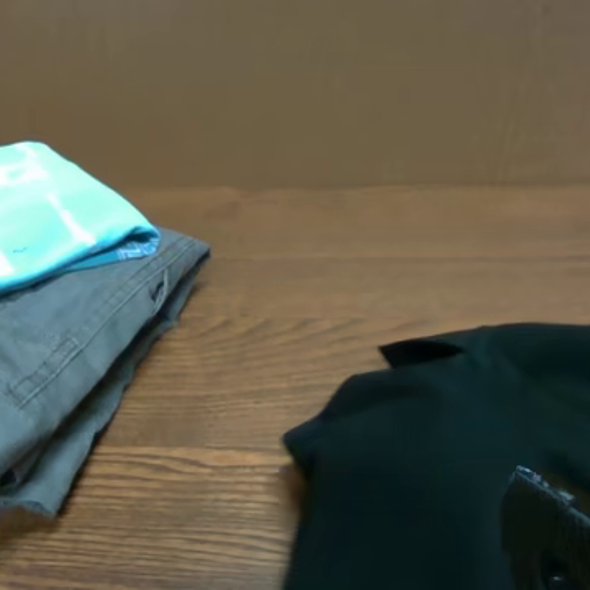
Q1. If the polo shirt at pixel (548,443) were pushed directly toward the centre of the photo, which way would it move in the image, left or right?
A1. left

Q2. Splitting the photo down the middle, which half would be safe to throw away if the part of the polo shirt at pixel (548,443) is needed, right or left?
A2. left

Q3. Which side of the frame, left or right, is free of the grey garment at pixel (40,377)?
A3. right

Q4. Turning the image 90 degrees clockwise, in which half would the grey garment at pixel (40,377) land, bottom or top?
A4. top

